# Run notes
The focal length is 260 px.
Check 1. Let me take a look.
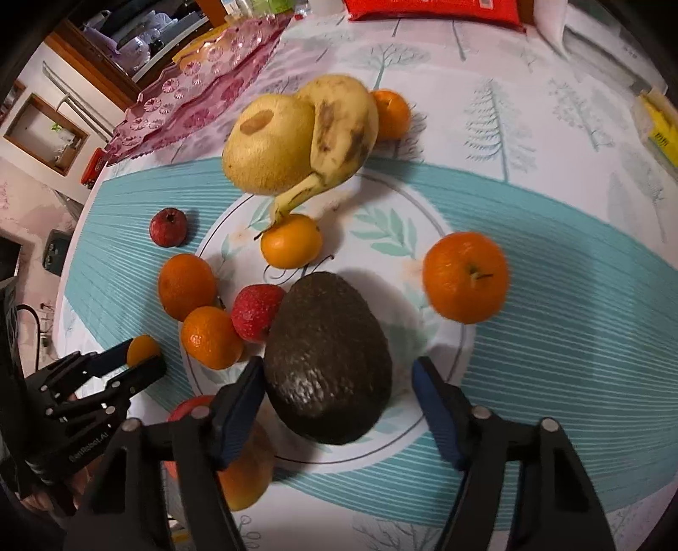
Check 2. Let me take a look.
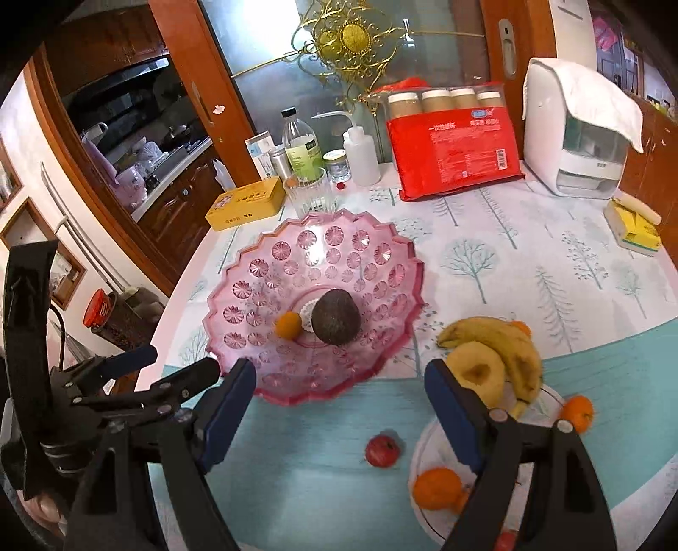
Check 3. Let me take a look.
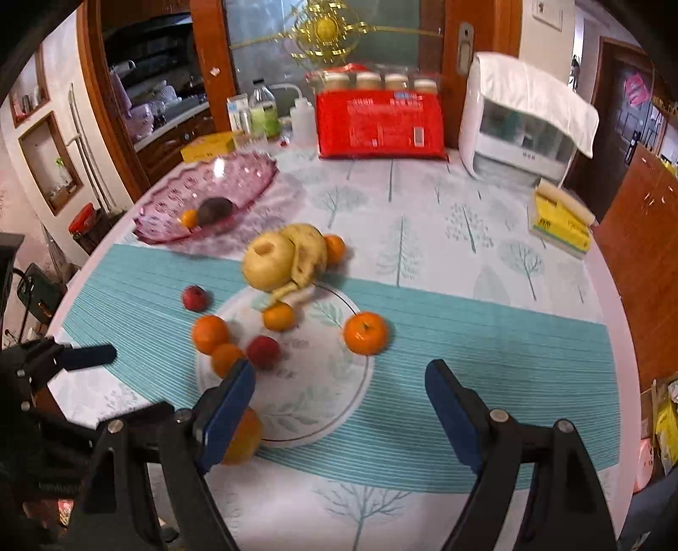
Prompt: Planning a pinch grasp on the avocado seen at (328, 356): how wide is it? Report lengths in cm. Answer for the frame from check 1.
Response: 5.4 centimetres.

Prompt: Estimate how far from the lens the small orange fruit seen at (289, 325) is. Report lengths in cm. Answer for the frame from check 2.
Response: 32.0 centimetres.

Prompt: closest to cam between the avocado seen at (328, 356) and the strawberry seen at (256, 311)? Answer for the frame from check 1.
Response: The avocado.

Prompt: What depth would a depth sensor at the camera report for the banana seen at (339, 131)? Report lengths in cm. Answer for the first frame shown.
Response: 10.6 centimetres.

